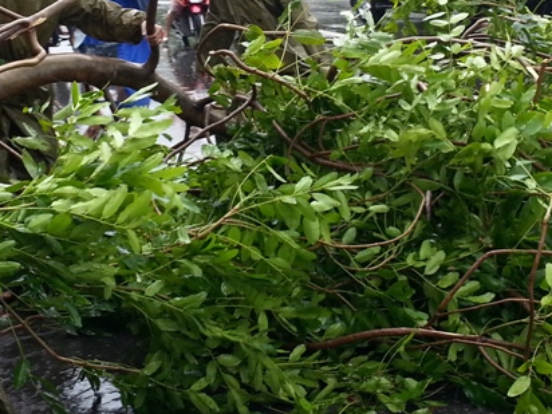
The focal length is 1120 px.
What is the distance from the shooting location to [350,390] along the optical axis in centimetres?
408

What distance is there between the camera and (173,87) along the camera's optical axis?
4.68 meters

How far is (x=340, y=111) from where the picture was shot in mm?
4284

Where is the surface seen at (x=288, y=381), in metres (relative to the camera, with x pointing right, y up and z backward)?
(0.04, -0.59, -3.91)

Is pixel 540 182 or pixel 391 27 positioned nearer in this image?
pixel 540 182

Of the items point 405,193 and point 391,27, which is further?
point 391,27

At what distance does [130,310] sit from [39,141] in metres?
0.67

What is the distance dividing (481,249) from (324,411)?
814 millimetres

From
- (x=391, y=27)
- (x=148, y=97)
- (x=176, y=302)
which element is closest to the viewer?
(x=176, y=302)

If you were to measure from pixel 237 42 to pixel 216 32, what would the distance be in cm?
24

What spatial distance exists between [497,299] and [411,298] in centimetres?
31

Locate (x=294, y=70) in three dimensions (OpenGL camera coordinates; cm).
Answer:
(7, 55, -448)

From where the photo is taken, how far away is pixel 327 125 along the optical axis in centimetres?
432

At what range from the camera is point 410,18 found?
5.35 m

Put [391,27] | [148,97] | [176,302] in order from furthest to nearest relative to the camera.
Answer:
[391,27]
[148,97]
[176,302]

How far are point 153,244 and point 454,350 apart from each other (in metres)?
1.21

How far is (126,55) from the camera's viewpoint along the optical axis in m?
8.54

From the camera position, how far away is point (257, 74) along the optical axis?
4.27 metres

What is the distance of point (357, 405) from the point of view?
4038 mm

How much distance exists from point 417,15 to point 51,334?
89.5 inches

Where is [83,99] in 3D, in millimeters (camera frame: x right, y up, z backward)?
(-643, 359, -3748)

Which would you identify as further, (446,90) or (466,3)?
(466,3)

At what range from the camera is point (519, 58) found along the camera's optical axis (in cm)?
469
